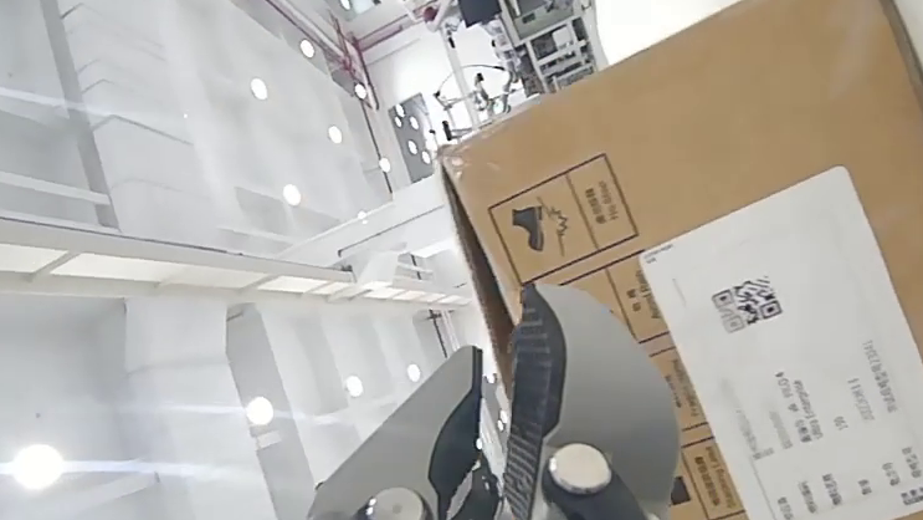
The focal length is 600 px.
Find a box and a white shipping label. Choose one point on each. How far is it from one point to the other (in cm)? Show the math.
Box: at (754, 187), depth: about 20.4 cm
White shipping label: at (775, 301), depth: about 20.9 cm
Difference in the image plane: about 4.1 cm
Depth difference = 20.9 - 20.4 = 0.5 cm
Total distance = sqrt(difference in the image plane^2 + depth difference^2) = sqrt(4.1^2 + 0.5^2) = 4.1 cm
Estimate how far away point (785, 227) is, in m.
0.20
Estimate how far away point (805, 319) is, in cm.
20.8
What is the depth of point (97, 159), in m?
4.59
